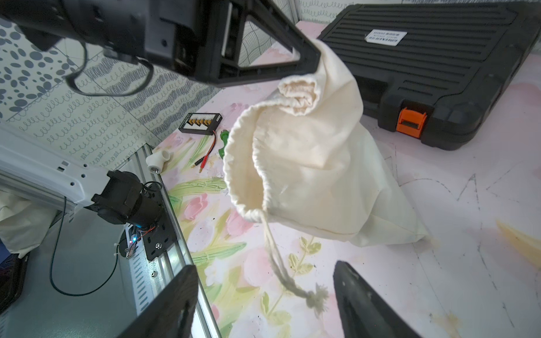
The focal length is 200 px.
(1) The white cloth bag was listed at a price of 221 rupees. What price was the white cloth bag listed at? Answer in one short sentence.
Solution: The bag was listed at 221 rupees.
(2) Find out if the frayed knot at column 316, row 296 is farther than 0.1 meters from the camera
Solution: yes
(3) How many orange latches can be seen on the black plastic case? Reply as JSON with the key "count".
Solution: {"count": 1}
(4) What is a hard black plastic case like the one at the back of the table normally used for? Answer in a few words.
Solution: Storing and carrying tools or equipment
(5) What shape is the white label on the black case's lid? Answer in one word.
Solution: Rectangular
